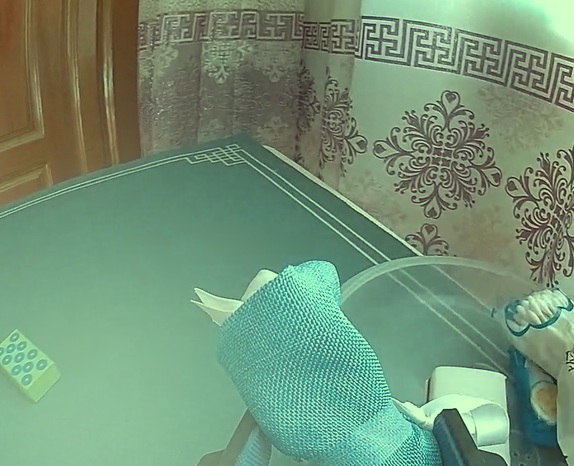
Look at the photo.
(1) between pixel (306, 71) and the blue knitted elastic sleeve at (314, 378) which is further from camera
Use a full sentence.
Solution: In this photo, of pixel (306, 71) and the blue knitted elastic sleeve at (314, 378), the more distant one is pixel (306, 71).
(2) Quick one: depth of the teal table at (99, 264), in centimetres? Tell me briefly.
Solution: The teal table at (99, 264) sits 33.5 cm from the camera.
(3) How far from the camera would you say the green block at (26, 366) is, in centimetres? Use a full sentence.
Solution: The image puts the green block at (26, 366) at a depth of 21.4 cm.
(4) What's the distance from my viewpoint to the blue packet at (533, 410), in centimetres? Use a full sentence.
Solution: The distance between the lens and the blue packet at (533, 410) is 18.1 cm.
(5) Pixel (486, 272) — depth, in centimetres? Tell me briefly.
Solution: From the lens, pixel (486, 272) is about 28.6 cm away.
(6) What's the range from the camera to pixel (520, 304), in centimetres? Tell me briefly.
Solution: Pixel (520, 304) appears at a camera distance of 21.9 cm.
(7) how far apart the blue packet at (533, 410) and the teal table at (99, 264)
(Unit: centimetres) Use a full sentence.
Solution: The Euclidean distance from the blue packet at (533, 410) to the teal table at (99, 264) measures 36.6 cm.
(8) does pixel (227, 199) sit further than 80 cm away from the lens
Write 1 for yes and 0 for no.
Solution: 0
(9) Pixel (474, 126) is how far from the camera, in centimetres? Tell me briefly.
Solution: The z-distance from the camera to pixel (474, 126) is 36.7 cm.
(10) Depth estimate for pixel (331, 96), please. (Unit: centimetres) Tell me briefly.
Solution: The depth at pixel (331, 96) is 51.1 cm.
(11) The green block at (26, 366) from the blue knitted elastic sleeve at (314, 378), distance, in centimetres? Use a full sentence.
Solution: The Euclidean distance from the green block at (26, 366) to the blue knitted elastic sleeve at (314, 378) measures 22.8 cm.
